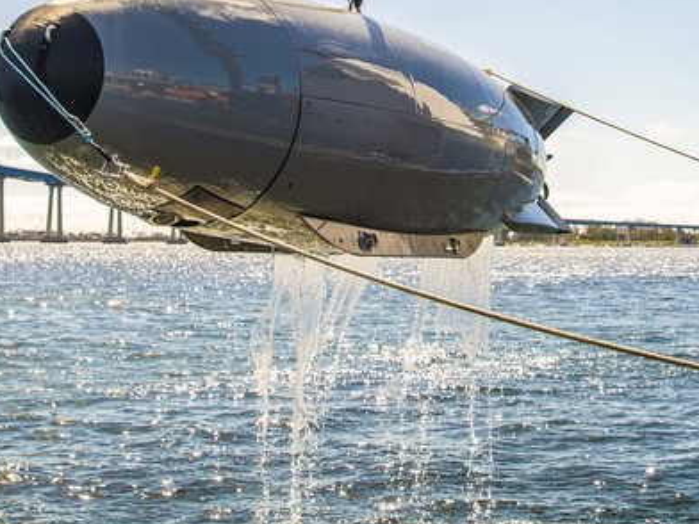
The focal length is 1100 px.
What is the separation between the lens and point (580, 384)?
81.3 ft

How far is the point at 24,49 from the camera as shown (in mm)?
5207

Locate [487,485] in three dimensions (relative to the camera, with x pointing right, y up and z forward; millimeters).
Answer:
(1839, -2923, 14500)

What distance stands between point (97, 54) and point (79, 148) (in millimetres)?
485

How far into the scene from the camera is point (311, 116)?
5365 mm

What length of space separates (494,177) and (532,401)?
52.7ft

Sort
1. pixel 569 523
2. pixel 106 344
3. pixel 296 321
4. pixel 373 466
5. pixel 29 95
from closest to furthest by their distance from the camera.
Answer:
pixel 29 95, pixel 296 321, pixel 569 523, pixel 373 466, pixel 106 344

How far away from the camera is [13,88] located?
5.28 m

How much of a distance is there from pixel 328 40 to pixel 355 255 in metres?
1.27

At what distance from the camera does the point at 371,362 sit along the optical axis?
31.0 meters

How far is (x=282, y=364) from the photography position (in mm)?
39464

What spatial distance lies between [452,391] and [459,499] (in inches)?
421

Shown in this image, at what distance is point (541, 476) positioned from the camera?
15.0 m

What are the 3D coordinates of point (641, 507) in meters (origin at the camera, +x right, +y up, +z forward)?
(3.51, -2.93, 13.09)

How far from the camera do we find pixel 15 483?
1537 centimetres

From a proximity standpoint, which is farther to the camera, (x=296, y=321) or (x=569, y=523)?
(x=569, y=523)

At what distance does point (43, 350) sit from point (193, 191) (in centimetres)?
2956

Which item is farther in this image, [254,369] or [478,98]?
[254,369]

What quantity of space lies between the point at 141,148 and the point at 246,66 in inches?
24.3

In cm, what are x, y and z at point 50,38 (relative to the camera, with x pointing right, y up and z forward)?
(-135, 103, 515)

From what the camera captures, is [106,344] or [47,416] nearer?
[47,416]

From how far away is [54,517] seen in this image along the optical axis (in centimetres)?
1352

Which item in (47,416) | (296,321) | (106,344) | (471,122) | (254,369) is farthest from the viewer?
(106,344)
